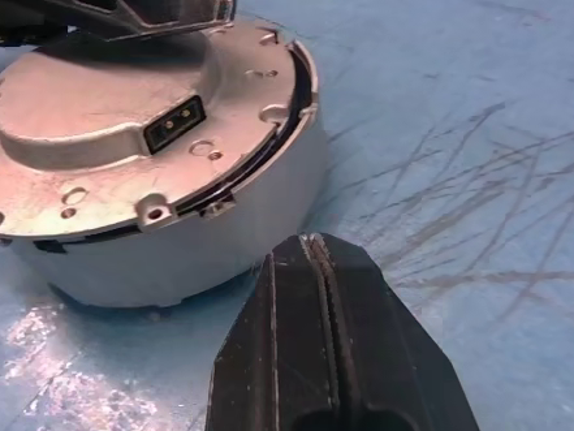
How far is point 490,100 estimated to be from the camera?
17.3 centimetres

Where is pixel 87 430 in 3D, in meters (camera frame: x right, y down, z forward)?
(-0.046, 0.050, 0.119)

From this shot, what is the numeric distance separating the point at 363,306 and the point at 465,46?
15.6cm

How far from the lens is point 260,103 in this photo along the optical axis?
0.379 ft

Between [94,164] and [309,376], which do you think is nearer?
[309,376]

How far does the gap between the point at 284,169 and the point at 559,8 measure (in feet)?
0.522

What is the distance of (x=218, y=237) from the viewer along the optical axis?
10.7 centimetres

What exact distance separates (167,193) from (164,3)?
0.055 meters

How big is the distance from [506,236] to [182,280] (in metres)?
0.084

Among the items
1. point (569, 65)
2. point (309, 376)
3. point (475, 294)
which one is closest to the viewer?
point (309, 376)

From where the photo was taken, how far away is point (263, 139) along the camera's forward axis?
10.8 centimetres

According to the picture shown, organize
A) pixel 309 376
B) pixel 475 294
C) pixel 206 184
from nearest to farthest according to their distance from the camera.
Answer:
pixel 309 376 < pixel 206 184 < pixel 475 294

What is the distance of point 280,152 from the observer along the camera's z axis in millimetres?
107

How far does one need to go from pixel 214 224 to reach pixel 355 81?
110mm

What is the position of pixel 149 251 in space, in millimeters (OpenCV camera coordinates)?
(-28, 7, 104)

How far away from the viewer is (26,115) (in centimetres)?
11.7

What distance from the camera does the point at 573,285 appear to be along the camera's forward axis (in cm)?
12.7

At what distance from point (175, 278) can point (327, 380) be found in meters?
0.057

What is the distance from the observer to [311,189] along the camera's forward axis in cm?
12.7

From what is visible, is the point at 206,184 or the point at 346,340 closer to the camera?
the point at 346,340

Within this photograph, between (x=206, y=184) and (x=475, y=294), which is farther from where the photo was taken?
(x=475, y=294)

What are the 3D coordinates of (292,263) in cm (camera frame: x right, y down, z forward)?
(0.1, 0.8, 8.4)

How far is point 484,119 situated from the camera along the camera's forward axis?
16.7cm
